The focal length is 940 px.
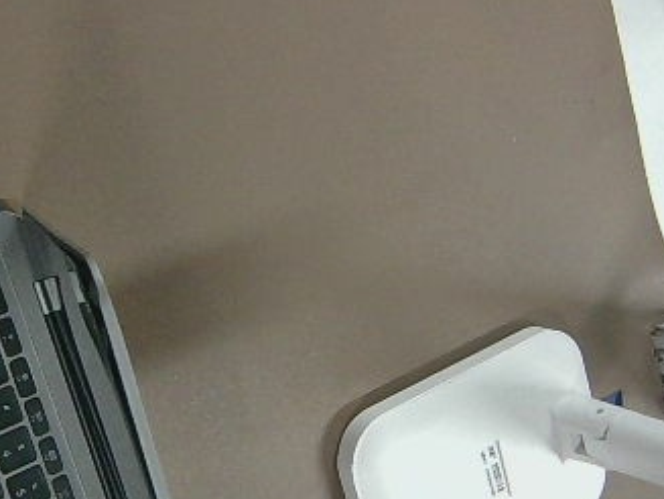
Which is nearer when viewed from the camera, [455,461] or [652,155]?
[455,461]

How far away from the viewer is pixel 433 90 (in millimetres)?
531

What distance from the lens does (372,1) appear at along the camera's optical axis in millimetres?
506

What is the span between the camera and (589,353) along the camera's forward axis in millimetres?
604

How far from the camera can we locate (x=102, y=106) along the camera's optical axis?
1.403 ft

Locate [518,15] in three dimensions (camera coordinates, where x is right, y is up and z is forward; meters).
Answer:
(0.109, 0.137, 0.562)

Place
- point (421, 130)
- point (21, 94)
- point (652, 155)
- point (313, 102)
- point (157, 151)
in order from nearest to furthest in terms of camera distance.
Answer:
point (21, 94) < point (157, 151) < point (313, 102) < point (421, 130) < point (652, 155)

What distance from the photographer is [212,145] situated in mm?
459

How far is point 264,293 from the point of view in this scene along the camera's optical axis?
1.569 feet

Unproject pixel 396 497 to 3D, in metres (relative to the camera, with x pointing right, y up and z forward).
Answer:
(0.034, -0.133, 0.511)

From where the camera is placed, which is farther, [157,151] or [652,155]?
[652,155]

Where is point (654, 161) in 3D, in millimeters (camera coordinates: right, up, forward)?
(258, 71, 781)

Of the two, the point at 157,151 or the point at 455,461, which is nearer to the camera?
the point at 157,151

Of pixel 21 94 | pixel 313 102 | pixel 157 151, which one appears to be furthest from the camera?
pixel 313 102

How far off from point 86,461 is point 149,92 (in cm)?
17.4

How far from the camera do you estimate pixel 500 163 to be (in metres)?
0.56

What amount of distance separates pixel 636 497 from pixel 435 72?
12.33 inches

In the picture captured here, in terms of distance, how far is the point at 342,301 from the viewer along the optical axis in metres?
0.50

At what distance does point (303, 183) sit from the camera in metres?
0.49

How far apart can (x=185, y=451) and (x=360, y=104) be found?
0.662 ft

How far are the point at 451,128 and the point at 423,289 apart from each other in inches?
3.62

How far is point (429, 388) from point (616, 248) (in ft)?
0.56

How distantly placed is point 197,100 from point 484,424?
0.24 m
